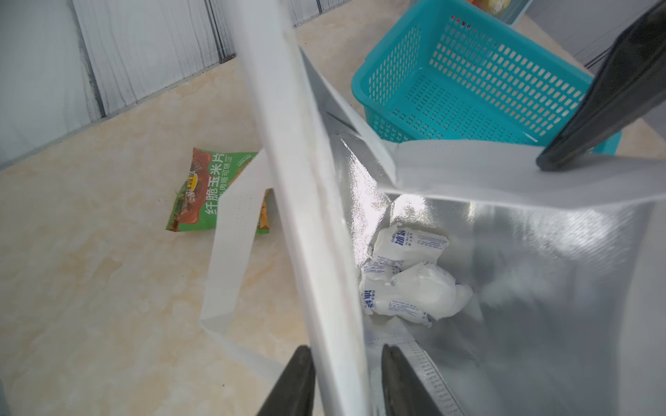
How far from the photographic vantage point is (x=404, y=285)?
0.248 metres

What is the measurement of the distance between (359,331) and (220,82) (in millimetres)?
512

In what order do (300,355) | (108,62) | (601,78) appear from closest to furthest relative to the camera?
1. (300,355)
2. (601,78)
3. (108,62)

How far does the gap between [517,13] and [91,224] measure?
810 mm

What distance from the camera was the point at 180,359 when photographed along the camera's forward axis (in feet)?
1.011

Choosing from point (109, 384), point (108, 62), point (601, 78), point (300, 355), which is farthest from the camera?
point (108, 62)

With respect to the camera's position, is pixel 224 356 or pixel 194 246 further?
pixel 194 246

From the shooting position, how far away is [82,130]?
1.272 ft

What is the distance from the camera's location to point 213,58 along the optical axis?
43.2 centimetres

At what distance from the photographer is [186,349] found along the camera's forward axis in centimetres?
31.2

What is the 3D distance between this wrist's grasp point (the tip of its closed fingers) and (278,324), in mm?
263

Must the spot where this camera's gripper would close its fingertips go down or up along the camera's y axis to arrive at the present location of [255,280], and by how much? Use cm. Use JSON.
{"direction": "down", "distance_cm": 3.2}

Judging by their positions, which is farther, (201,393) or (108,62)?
(108,62)

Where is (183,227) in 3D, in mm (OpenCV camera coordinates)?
(-227, 10, 334)

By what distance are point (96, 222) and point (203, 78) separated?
28.7 cm

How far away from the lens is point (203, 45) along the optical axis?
0.411 metres

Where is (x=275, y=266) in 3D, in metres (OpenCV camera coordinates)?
(-0.098, 0.065, 0.348)

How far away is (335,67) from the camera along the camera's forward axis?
0.461 meters

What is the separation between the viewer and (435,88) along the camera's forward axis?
45.7cm

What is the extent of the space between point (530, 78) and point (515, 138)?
92 mm

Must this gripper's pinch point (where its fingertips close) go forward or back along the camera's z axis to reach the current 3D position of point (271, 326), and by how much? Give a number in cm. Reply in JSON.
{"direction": "forward", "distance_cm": 23.1}

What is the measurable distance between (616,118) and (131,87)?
0.573 metres

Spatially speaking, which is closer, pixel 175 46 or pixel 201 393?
pixel 201 393

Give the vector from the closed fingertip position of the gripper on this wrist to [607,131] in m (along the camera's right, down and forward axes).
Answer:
(0.112, -0.086, 0.003)

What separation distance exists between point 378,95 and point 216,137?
0.287 meters

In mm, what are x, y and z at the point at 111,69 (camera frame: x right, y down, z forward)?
(-355, -219, 360)

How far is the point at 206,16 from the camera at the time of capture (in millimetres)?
384
